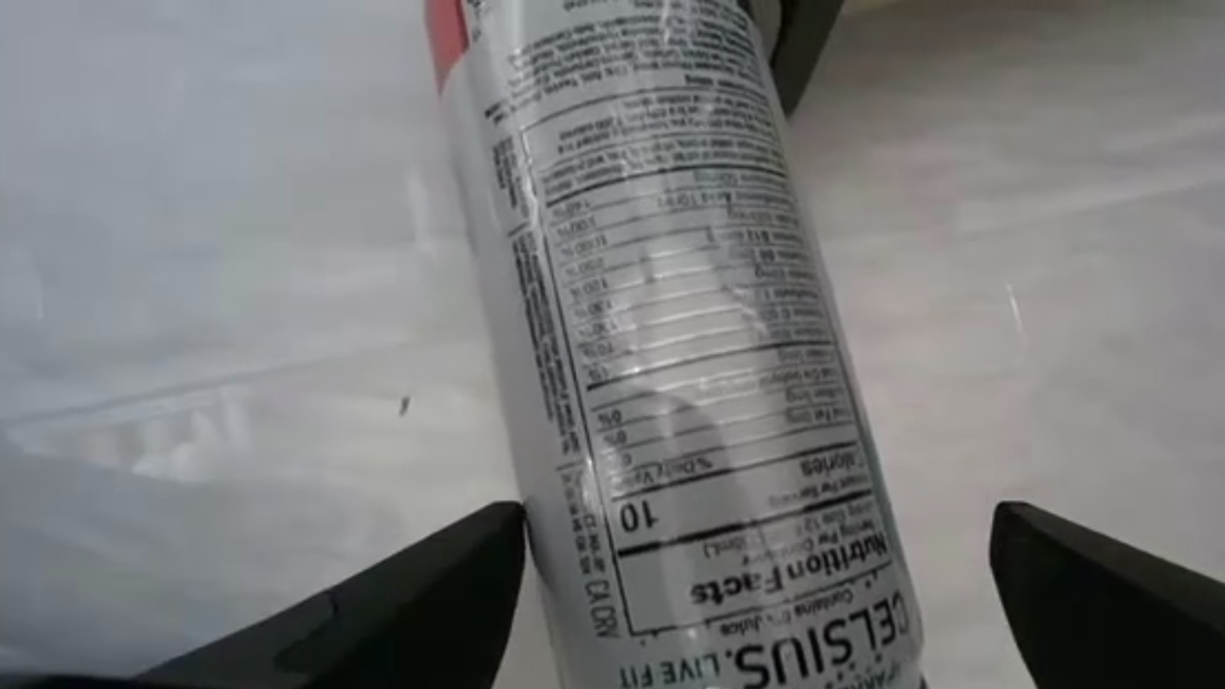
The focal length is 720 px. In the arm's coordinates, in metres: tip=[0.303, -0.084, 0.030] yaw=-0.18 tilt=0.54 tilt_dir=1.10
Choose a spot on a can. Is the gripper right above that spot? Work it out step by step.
Can: at (667, 333)
Where the gripper would land: (753, 531)
Error right in the image ≈ -0.016 m
Error up in the image ≈ 0.025 m
Image right, in the arm's axes = (cos(yaw), sin(yaw)) = (cos(-0.18), sin(-0.18)) = (0.984, -0.179)
Image up, in the arm's axes = (-sin(yaw), cos(yaw)) = (0.179, 0.984)
Move = error right * image right + error up * image up = -0.016 * (0.984, -0.179) + 0.025 * (0.179, 0.984) = (-0.011, 0.027) m
Target = tip + move = (0.303, -0.084) + (-0.011, 0.027) = (0.292, -0.057) m
Distance to move = sqrt((-0.011)^2 + 0.027^2) = 0.029 m
Lined up (within 0.02 m)? 0.029 >= 0.02, so no
